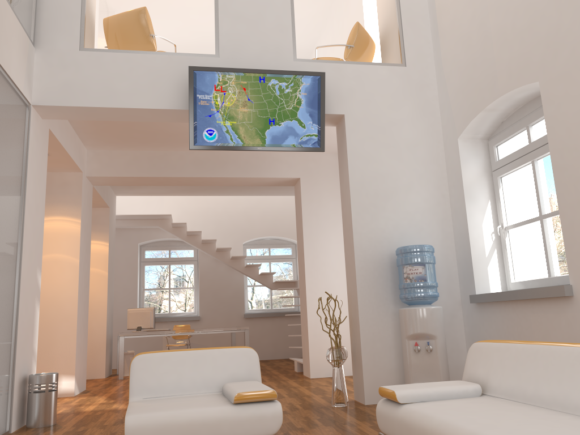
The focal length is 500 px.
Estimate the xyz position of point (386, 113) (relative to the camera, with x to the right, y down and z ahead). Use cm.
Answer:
(106, -115, 554)

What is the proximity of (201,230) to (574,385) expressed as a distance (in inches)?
379

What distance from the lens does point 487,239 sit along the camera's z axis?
510cm

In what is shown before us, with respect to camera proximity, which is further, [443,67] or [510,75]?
[443,67]

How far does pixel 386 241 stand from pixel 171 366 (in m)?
2.63

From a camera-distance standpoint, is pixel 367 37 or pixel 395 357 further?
pixel 367 37

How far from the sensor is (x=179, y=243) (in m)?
11.5

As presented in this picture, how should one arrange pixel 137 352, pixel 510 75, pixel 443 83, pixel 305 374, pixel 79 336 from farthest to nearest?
pixel 137 352
pixel 305 374
pixel 79 336
pixel 443 83
pixel 510 75

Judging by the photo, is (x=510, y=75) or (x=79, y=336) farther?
(x=79, y=336)

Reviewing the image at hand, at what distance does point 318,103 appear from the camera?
5.21 metres

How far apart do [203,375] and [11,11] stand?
3511 mm

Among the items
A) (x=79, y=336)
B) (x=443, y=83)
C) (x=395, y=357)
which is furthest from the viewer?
(x=79, y=336)

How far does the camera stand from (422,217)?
5356mm

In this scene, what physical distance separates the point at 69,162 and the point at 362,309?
428 cm

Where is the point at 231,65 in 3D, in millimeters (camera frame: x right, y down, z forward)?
(-616, -1614, 5329)

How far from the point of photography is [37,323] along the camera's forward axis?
197 inches

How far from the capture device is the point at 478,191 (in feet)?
17.0

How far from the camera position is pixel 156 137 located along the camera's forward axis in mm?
6944

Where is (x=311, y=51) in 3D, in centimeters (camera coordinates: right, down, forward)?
(23, -183, 555)

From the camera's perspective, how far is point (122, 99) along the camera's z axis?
5.04m

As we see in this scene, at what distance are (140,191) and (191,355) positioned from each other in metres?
6.62

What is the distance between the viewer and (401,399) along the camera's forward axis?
9.11 ft

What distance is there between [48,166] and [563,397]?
6469mm
